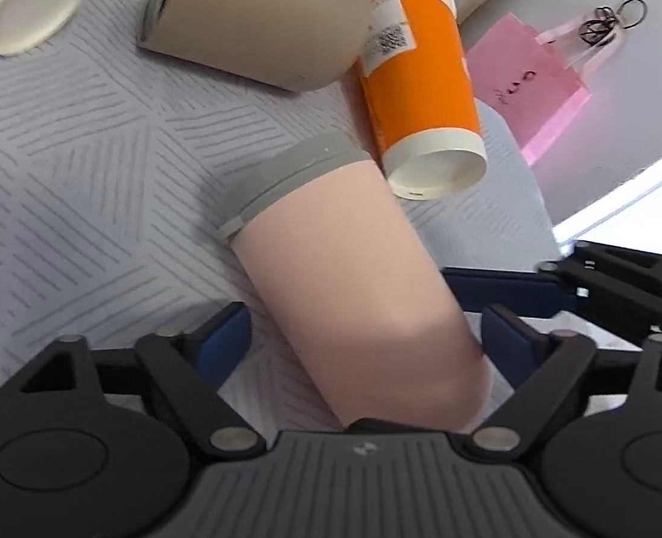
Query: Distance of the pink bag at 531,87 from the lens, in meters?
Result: It's about 0.821 meters away.
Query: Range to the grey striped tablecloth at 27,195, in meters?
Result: It's about 0.128 meters away.
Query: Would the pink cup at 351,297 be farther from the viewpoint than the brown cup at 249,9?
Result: no
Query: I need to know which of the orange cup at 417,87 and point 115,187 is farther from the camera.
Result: The orange cup at 417,87, I'd say.
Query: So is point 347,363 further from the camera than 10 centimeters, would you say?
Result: yes
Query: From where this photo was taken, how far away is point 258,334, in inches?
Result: Its depth is about 6.5 inches.
